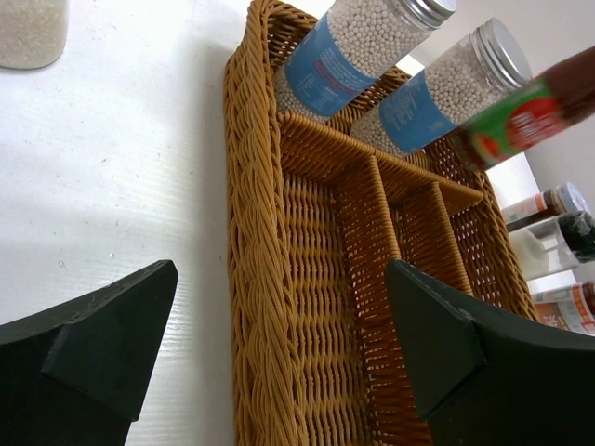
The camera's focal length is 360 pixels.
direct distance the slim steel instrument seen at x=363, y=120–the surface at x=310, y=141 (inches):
Not in this picture.
farther target (the surface at x=138, y=62, the surface at x=519, y=364):
surface at x=138, y=62
tray position in the image:
x=316, y=280
the surface at x=178, y=126 to the surface at x=126, y=90 dist (inches):
1.6
